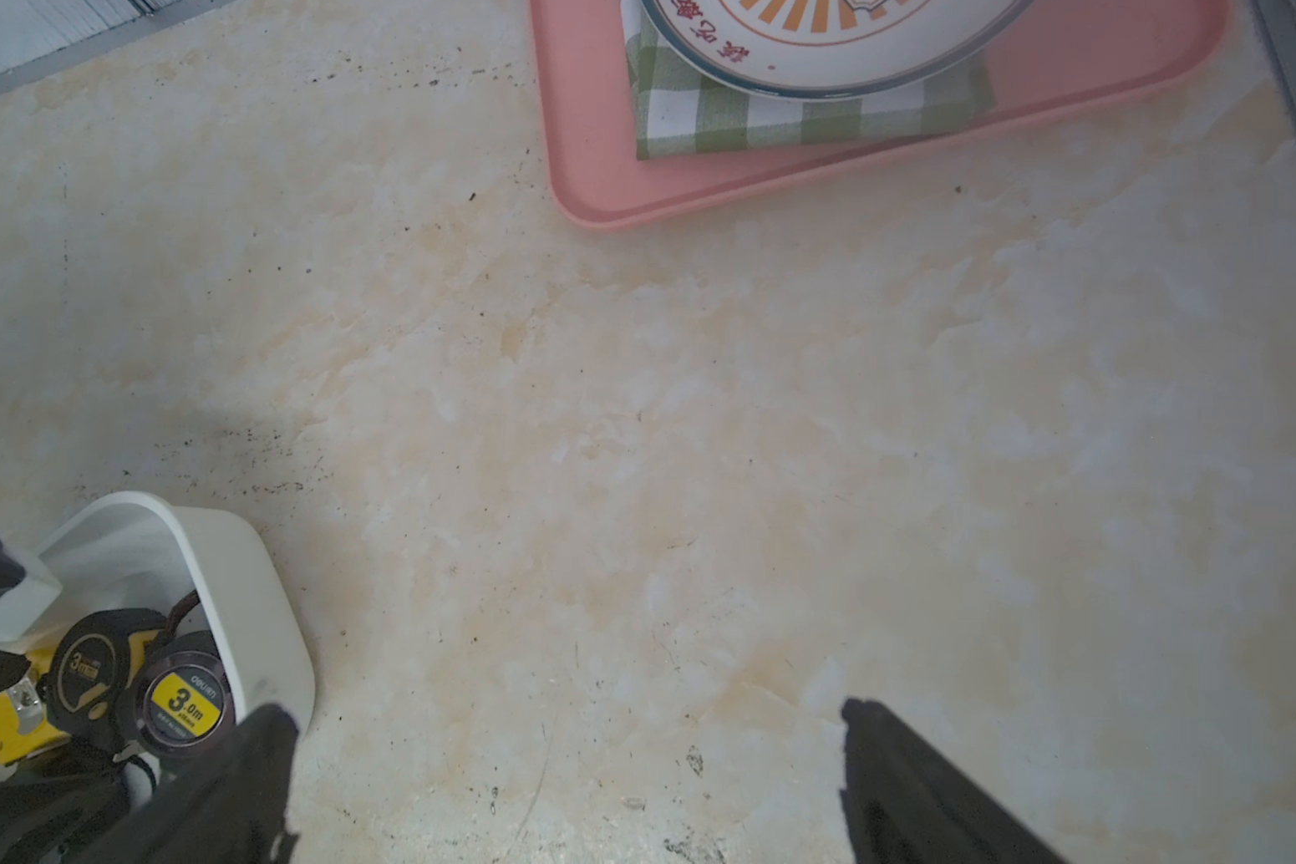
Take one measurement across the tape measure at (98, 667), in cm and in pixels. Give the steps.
Real size ≈ 4.4 cm
Edge pixels: (55, 651), (132, 681)
Size in pixels = √((132 - 55)² + (681 - 651)²) = 83 px
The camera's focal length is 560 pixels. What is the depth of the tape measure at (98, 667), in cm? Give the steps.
Depth = focal length × real size / size in pixels = 560 × 4.4 / 83 = 29.7 cm
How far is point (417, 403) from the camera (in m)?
0.323
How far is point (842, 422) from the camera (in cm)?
26.4
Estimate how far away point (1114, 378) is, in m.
0.239
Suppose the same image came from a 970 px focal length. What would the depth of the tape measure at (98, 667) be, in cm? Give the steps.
Depth = focal length × real size / size in pixels = 970 × 4.4 / 83 = 51.4 cm
